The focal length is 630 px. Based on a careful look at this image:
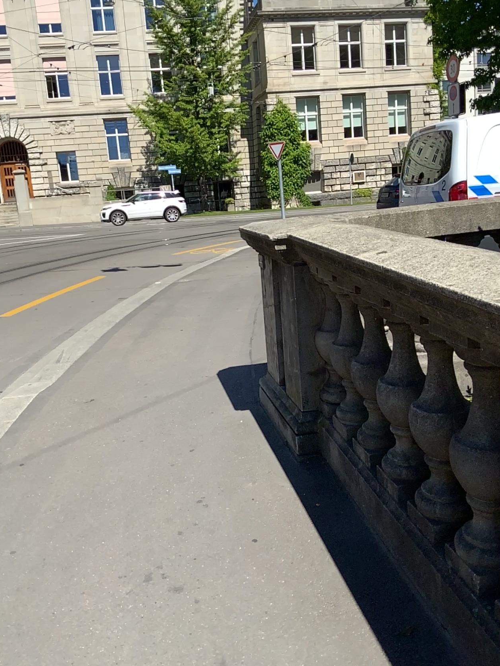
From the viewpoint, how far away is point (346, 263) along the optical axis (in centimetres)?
217

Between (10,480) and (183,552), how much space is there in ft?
3.73

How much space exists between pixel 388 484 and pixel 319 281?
2.68 ft

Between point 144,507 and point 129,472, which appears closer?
point 144,507

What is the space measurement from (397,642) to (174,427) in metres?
1.89

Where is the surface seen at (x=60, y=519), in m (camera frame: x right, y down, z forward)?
(-0.79, 0.78, 2.66)

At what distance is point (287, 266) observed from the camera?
9.47 ft

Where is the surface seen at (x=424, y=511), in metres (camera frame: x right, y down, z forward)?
(0.55, 0.56, 2.01)

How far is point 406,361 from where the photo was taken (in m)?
2.11

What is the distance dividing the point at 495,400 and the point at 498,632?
0.56 metres

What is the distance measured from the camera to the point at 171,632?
196cm

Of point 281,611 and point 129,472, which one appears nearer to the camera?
point 281,611

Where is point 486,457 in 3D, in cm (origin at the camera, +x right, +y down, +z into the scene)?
(60, 31, 161)

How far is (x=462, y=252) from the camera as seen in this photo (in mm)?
1693

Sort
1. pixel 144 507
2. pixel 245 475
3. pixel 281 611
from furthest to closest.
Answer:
pixel 245 475 > pixel 144 507 > pixel 281 611

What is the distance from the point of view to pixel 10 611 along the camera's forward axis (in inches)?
83.9

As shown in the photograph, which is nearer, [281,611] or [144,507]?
[281,611]

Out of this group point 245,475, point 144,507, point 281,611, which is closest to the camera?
point 281,611

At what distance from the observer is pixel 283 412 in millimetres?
3186

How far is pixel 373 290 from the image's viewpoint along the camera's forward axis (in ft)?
6.87

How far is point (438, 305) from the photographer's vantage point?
1.56m

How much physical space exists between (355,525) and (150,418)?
1.59 meters

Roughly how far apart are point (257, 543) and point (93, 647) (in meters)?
0.68
